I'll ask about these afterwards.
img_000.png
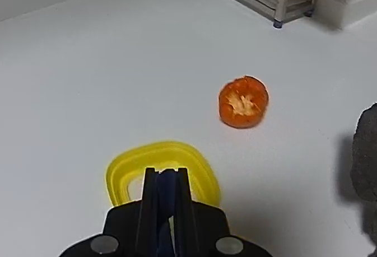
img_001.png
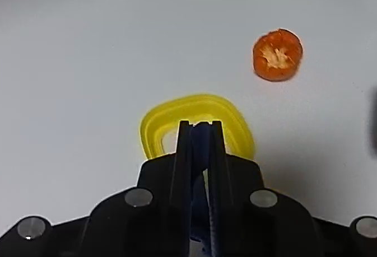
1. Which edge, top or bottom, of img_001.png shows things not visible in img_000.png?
bottom
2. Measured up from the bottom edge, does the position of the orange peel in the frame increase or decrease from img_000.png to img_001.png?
increase
